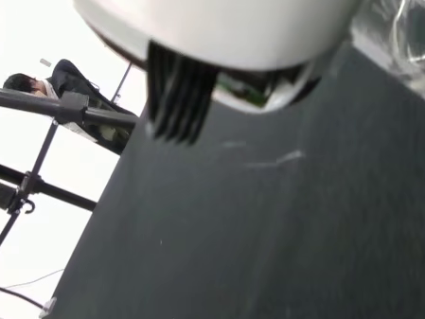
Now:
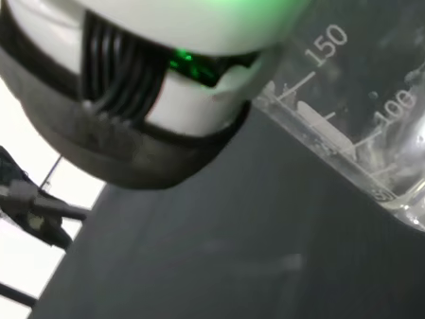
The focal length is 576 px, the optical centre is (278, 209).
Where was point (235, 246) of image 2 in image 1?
[250, 143]
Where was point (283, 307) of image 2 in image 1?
[284, 199]
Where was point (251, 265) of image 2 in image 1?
[262, 161]
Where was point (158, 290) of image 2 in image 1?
[187, 190]
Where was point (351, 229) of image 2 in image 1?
[349, 117]
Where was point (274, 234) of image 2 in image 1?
[284, 128]
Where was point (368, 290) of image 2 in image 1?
[357, 177]
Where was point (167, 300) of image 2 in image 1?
[193, 200]
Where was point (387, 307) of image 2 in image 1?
[371, 192]
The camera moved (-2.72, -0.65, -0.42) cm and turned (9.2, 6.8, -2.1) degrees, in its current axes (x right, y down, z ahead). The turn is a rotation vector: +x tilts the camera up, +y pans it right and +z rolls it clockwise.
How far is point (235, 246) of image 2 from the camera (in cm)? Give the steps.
In image 1: (250, 143)
Lens distortion: small
Without the rotation = (250, 143) rotated by (-9.2, -6.8, 2.1) degrees = (182, 233)
Disparity in x = 182 - 235 = -53 px
Pixels from centre = 182 - 278 = -96 px
Depth = (focal length × move right - pixels from centre × move ahead) / disparity = (576 × (-2.72) - (-96) × (-0.42)) / (-53) = (-1566.72 - 40.32) / (-53) = -1607.04 / (-53) = 30.3 cm
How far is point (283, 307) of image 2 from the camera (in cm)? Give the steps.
In image 1: (284, 199)
Lens distortion: small
Without the rotation = (284, 199) rotated by (-9.2, -6.8, 2.1) degrees = (214, 291)
Disparity in x = 214 - 283 = -69 px
Pixels from centre = 214 - 278 = -64 px
Depth = (focal length × move right - pixels from centre × move ahead) / disparity = (576 × (-2.72) - (-64) × (-0.42)) / (-69) = (-1566.72 - 26.88) / (-69) = -1593.6 / (-69) = 23.1 cm
